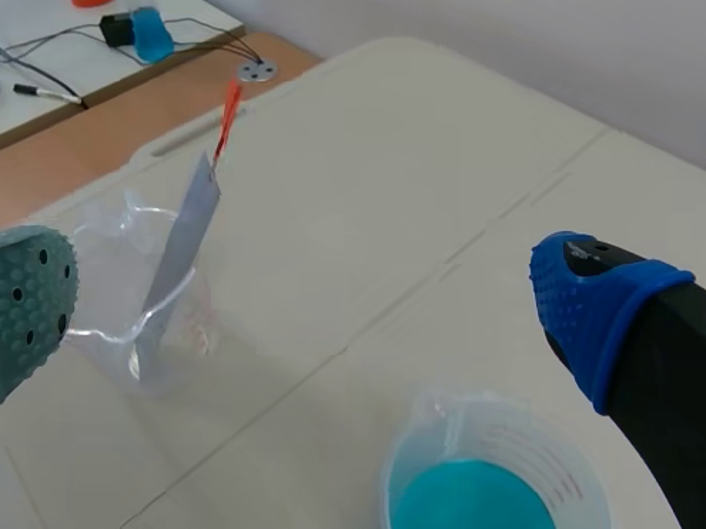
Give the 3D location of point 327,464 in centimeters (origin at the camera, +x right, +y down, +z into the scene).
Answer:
(-1.5, 11.5, 32.8)

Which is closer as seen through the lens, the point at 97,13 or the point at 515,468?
the point at 515,468

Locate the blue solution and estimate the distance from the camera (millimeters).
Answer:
[477,522], 288 millimeters

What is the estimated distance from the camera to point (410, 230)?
0.439m

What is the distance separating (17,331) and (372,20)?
84.6cm

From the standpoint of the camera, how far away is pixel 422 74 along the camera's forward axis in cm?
57.0

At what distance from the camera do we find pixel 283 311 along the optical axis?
39.5 centimetres

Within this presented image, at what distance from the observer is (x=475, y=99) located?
54.2cm

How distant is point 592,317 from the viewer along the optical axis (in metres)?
0.094

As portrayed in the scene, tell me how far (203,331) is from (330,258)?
0.119 m

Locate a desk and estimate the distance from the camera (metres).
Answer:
[22, 26], 1.076 metres

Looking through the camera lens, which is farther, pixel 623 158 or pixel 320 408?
pixel 623 158

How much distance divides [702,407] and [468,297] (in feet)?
1.070

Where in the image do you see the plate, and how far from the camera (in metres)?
(177, 247), 0.300 metres

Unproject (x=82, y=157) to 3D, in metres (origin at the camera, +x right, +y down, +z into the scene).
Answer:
(-0.410, -0.162, 0.836)

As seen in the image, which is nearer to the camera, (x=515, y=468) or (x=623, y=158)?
(x=515, y=468)

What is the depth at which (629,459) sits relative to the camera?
0.324m

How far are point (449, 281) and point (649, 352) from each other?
32.4cm

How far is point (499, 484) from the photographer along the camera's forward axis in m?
0.290

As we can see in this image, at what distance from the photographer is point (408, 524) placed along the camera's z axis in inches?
11.16
